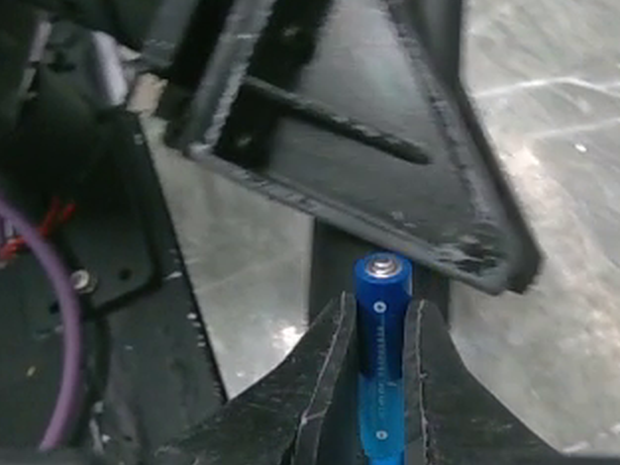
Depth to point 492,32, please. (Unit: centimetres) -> 40.6 centimetres.
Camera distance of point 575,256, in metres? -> 0.349 metres.
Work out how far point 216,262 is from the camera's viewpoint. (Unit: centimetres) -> 40.7 centimetres.
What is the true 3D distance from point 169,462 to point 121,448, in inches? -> 12.8 inches.
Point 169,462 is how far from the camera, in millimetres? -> 77 millimetres.
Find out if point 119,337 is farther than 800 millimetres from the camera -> No.
